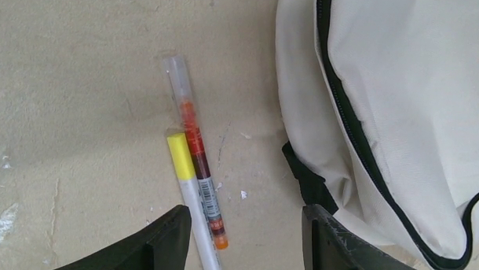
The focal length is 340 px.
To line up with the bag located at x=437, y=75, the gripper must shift right.
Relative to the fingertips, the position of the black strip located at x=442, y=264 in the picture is lower.
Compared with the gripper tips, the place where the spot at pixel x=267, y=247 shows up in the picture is lower.
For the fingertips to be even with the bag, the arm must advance 13.1 centimetres.
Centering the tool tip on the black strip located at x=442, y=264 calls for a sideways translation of 14.4 centimetres right.
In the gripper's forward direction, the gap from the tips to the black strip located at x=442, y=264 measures 3.2 centimetres.
